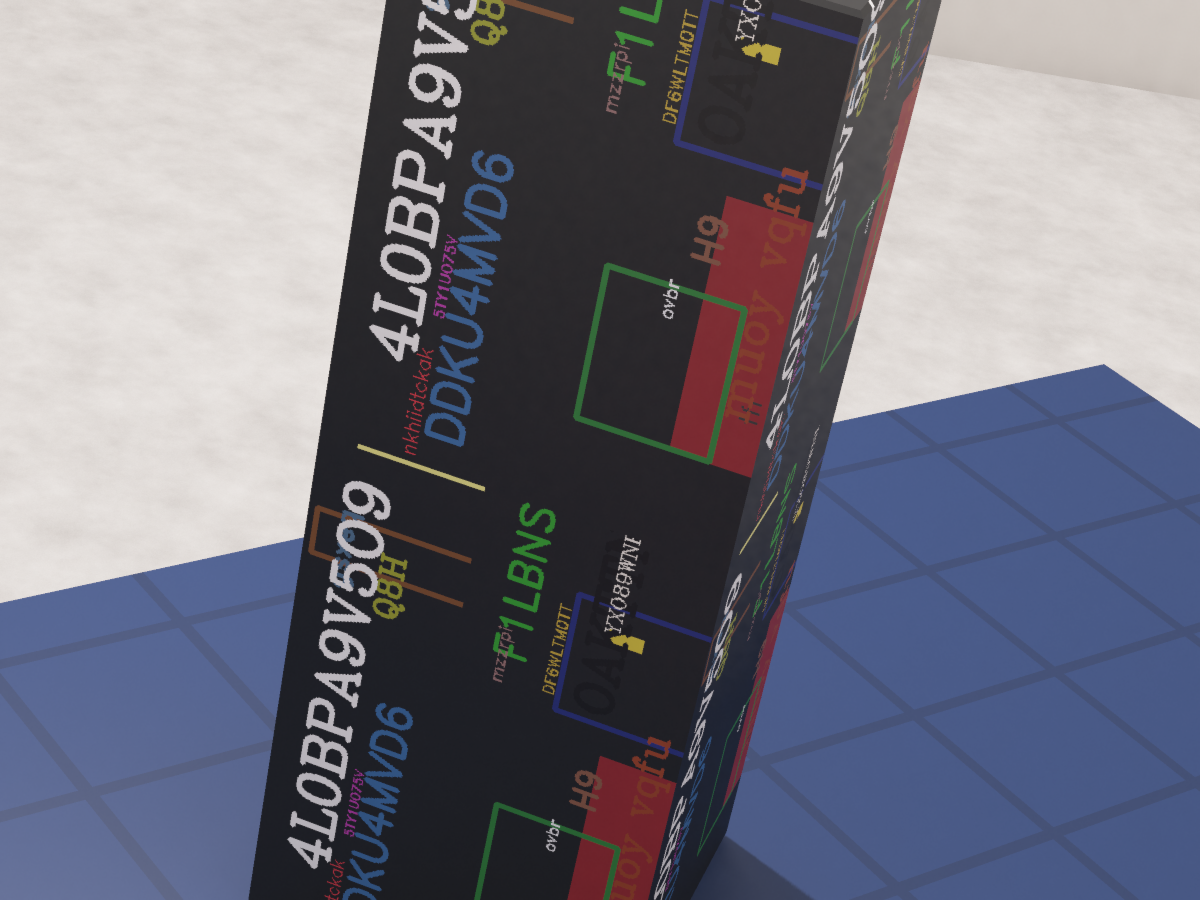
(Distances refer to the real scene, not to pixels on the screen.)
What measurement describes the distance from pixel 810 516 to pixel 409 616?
207 millimetres

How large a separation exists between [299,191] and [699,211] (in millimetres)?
2278

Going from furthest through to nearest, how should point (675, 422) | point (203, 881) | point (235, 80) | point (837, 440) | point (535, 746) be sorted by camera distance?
point (235, 80)
point (837, 440)
point (203, 881)
point (535, 746)
point (675, 422)

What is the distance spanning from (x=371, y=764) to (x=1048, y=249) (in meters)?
2.461

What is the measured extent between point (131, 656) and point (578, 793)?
0.421 ft

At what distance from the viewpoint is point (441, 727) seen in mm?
444

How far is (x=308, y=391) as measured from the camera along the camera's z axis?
2.306 meters

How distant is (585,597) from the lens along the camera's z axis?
42.5 centimetres

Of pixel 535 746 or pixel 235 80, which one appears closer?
pixel 535 746

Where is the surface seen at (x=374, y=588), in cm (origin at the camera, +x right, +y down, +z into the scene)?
(-3.6, 2.2, 43.7)

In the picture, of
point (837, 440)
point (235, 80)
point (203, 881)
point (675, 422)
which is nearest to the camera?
point (675, 422)

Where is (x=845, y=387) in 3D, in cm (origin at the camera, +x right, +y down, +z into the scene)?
(22.3, -5.7, 249.3)

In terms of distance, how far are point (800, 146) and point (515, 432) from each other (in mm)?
67

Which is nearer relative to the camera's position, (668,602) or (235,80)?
(668,602)

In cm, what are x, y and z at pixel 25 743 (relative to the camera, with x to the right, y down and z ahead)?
(-10.5, 5.4, 50.4)

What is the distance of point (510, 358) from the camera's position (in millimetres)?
411

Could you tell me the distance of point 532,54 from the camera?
0.389 meters

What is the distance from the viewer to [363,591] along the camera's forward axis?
438mm

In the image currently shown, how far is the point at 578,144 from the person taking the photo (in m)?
0.392

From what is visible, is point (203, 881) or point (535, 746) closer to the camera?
point (535, 746)

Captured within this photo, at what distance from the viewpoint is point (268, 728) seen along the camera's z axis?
0.522 m

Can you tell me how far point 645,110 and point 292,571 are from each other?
209 millimetres

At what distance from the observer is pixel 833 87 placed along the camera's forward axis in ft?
1.234
